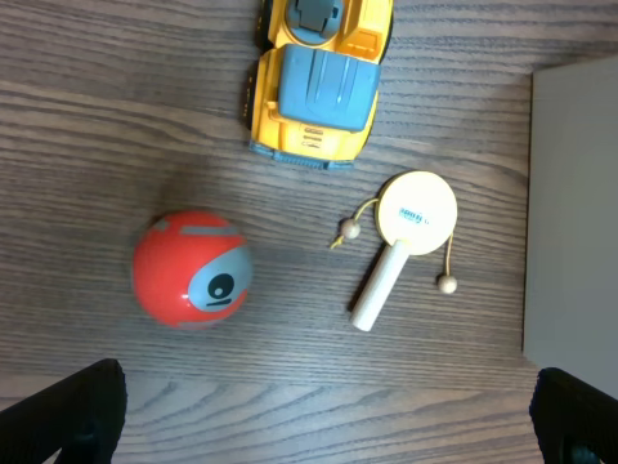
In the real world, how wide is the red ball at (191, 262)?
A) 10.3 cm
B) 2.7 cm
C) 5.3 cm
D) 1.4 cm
C
